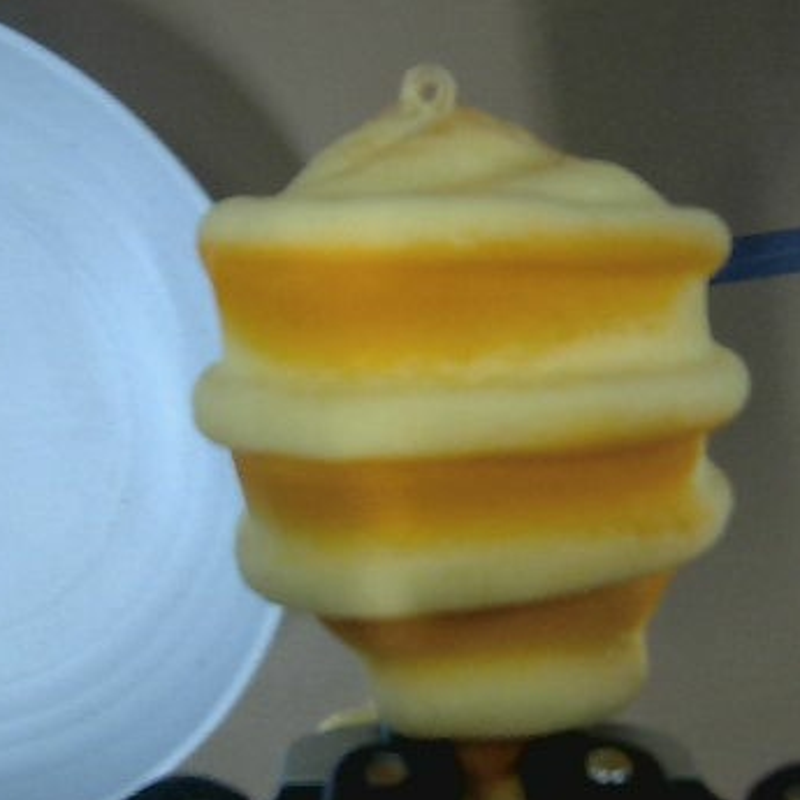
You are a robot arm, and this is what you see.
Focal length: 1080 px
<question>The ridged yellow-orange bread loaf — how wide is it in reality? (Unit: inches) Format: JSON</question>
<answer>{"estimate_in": 2.2}</answer>
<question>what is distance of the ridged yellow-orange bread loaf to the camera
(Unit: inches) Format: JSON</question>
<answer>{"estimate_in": 4.1}</answer>
